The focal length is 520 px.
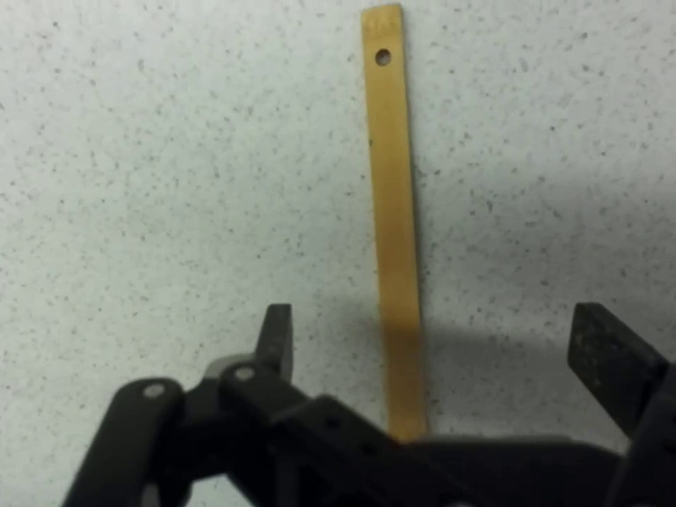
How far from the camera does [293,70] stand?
0.559 ft

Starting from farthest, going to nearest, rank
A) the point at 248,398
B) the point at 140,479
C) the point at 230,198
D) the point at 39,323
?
the point at 39,323 > the point at 230,198 > the point at 248,398 > the point at 140,479

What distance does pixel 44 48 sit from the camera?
172mm

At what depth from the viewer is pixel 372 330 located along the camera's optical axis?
7.92 inches

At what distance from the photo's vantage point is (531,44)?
16.3cm

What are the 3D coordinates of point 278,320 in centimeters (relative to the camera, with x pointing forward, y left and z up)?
(14.2, 1.6, -1.8)

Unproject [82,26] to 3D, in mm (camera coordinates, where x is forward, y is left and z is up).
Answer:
(169, 84, 75)

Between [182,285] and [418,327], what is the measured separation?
92mm

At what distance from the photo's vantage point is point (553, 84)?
167mm

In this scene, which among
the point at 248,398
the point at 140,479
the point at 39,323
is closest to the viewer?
the point at 140,479

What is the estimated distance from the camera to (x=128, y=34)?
6.65 inches

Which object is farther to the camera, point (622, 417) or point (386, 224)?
point (386, 224)

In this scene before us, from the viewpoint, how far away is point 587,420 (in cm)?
20.9

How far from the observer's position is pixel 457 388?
208mm

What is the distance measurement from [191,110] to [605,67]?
0.135 m

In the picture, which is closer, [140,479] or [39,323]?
[140,479]

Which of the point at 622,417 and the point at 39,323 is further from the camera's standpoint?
the point at 39,323

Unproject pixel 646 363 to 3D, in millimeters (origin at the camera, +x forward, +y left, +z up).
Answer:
(125, -74, -27)

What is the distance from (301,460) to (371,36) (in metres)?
0.127

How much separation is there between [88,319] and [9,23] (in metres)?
0.110

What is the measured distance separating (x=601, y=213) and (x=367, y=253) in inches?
3.24

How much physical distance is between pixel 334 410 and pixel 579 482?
42mm

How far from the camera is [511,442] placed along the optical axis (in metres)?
0.097
